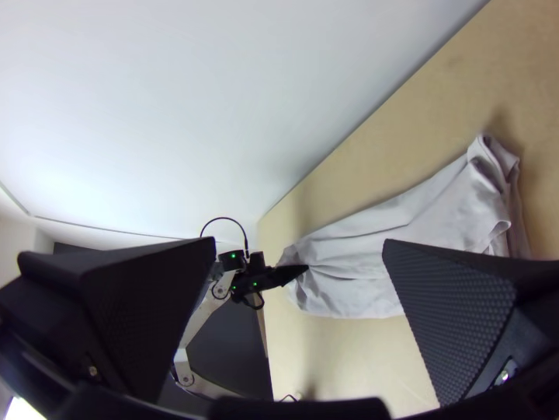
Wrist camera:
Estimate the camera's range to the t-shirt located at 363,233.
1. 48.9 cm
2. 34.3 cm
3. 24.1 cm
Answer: 1
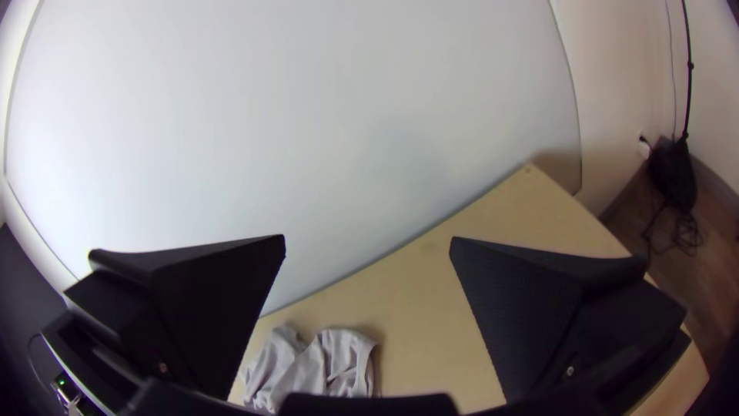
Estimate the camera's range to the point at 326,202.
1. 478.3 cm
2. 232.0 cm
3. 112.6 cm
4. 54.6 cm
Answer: 4
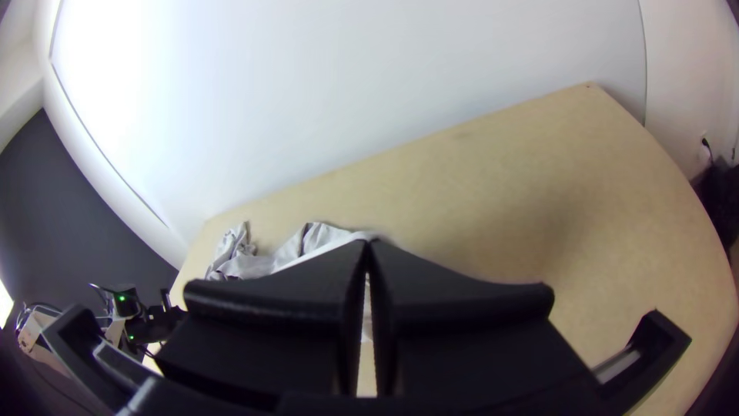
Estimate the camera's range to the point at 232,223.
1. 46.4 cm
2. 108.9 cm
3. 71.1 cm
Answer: 3
